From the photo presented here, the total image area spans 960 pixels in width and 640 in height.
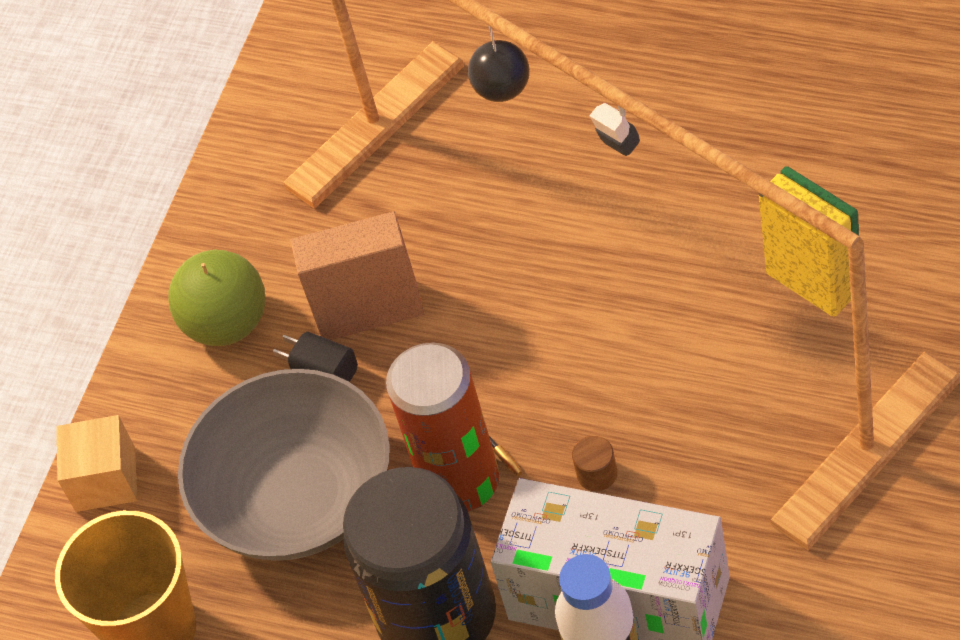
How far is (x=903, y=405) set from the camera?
1706 millimetres

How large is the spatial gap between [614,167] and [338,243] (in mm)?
226

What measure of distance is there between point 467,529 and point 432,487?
3.3cm

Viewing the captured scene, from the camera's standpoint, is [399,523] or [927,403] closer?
[399,523]

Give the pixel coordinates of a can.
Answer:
(443, 420)

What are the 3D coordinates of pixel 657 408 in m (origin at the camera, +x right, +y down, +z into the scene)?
(0.118, 0.059, 1.747)

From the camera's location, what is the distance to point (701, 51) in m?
1.908

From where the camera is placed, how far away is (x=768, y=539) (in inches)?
66.19

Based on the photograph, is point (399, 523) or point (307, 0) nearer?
point (399, 523)

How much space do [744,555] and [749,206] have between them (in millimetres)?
274

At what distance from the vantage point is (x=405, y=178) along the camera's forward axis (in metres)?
1.885

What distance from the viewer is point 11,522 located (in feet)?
8.610

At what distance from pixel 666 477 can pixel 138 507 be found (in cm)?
35.6

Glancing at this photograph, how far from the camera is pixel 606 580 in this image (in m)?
1.527

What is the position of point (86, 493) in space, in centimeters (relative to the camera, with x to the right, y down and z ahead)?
(-26.3, 11.6, 175.4)

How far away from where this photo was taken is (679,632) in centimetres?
161.6

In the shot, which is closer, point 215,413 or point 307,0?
point 215,413

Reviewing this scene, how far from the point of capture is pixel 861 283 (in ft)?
5.030
